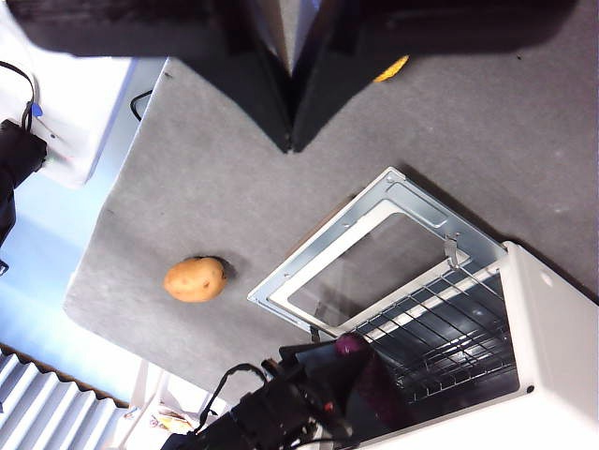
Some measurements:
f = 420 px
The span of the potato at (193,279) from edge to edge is 0.06 metres.
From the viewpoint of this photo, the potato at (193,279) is 0.58 metres away.
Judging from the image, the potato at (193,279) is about 0.09 metres long.
